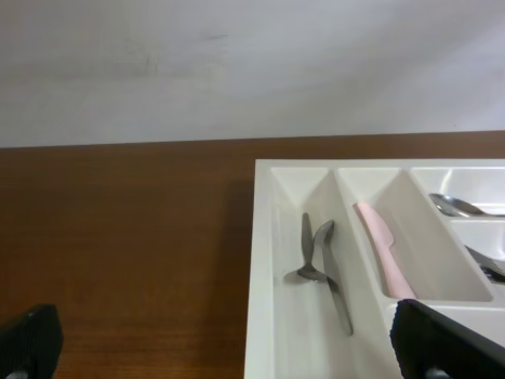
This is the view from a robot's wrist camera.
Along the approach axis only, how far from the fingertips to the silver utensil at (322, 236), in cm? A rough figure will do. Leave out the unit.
25

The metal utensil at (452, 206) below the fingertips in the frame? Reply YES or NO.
NO

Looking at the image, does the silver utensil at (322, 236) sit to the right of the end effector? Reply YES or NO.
YES

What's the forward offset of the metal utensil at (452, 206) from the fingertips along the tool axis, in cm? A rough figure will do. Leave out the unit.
28

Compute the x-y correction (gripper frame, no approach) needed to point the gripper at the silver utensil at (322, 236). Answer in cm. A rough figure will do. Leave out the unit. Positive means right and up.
(10, -13)

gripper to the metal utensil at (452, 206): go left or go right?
right

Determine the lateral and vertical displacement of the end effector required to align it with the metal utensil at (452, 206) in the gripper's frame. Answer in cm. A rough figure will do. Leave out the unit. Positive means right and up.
(25, -11)

